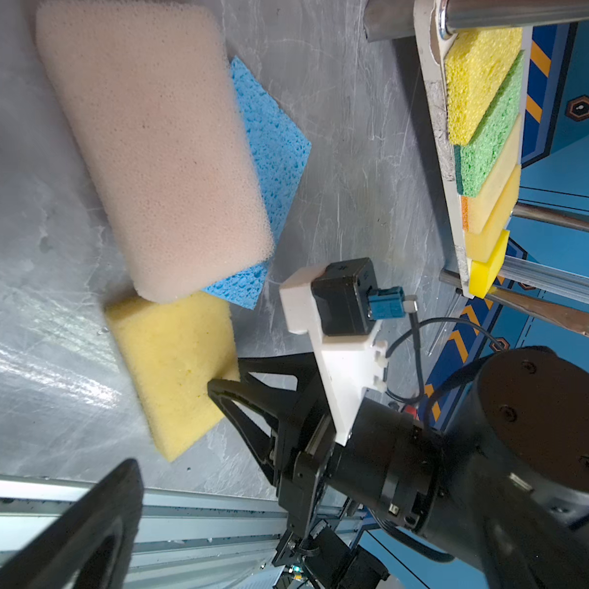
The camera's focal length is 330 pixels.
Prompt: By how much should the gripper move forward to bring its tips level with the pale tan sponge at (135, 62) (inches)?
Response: 3.7

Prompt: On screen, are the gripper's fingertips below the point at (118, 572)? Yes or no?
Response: no

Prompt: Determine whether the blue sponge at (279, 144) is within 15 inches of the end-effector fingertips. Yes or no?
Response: yes

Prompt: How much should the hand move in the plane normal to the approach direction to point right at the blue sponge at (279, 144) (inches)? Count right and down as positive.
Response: -0.5, -2.8

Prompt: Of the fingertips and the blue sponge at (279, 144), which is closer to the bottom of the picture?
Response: the fingertips

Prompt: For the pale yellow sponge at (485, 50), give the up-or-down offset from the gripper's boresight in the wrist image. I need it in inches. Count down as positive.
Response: -5.0

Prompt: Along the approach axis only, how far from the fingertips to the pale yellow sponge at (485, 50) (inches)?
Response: 9.4

